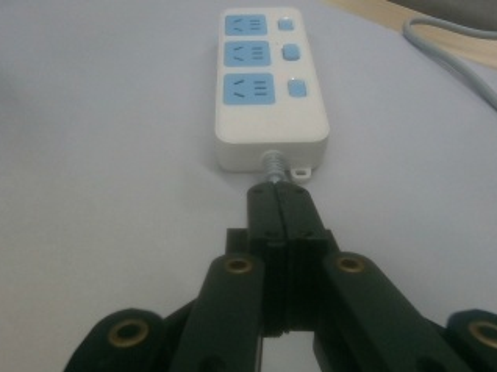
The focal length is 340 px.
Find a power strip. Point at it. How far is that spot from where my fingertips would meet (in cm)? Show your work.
Where the fingertips would meet: at (271, 207), depth: about 11.2 cm
Power strip: at (271, 119), depth: about 21.4 cm
Forward = object depth - fingertip depth = 21.4 - 11.2 = 10.2 cm
Right of the fingertips: about 0.8 cm
Down from the fingertips: about -4.9 cm
Straight-line distance = sqrt(forward^2 + right^2 + down^2) = sqrt(10.2^2 + 0.8^2 + (-4.9)^2) = 11.3 cm
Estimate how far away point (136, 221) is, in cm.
20.5
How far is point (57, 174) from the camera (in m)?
0.226
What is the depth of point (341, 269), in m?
0.070
